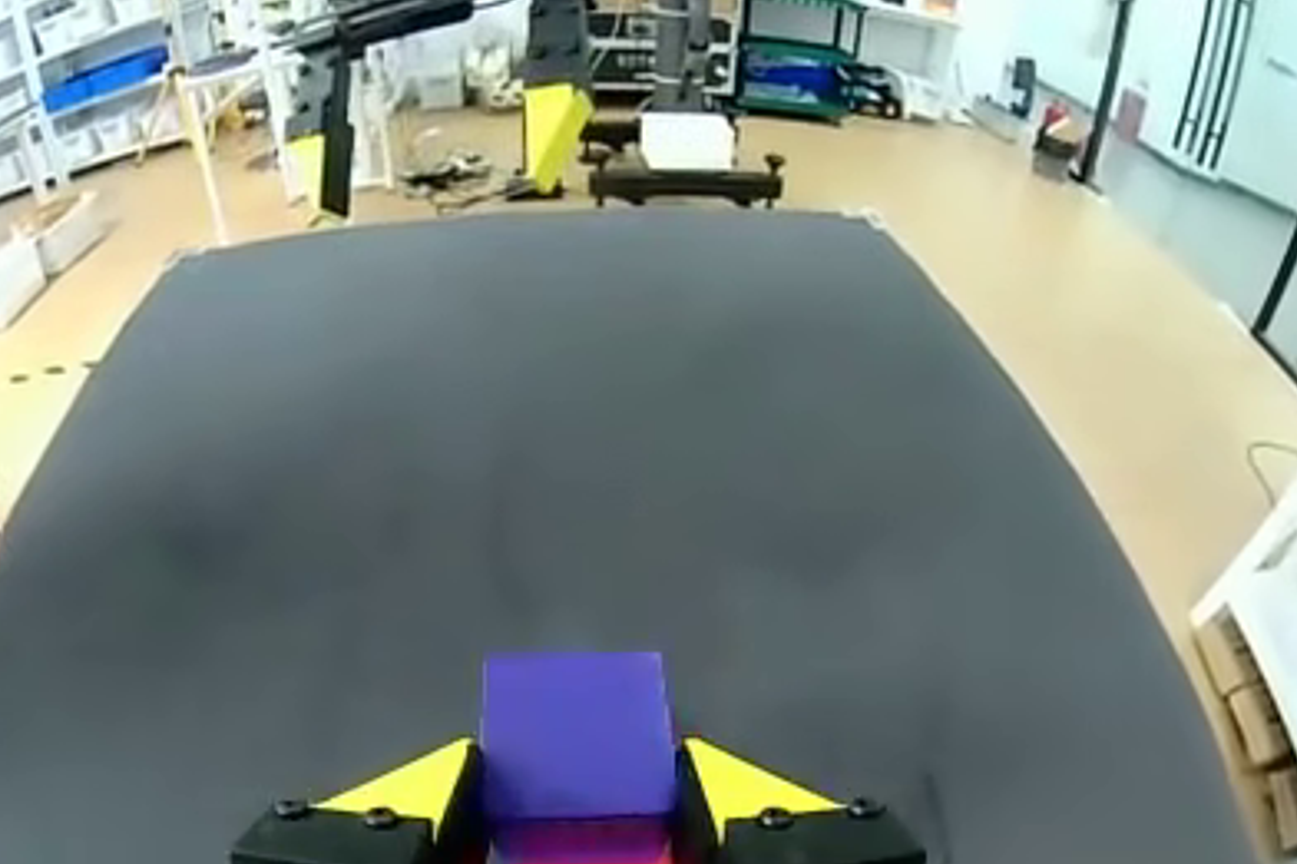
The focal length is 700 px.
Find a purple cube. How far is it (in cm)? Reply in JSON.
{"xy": [577, 743], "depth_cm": 10.2}
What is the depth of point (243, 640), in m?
0.285
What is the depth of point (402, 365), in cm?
42.7
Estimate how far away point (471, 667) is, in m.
0.284
